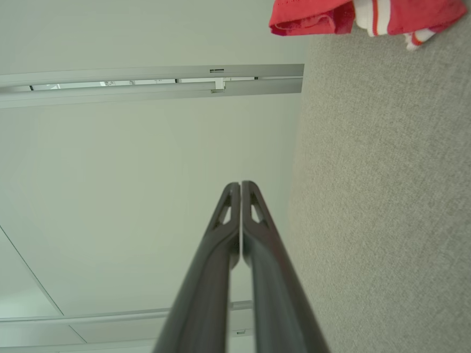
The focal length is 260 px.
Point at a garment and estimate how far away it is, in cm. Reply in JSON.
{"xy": [411, 7], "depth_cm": 13.3}
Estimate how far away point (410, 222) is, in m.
0.17
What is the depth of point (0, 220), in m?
0.79
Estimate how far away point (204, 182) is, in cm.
80.3
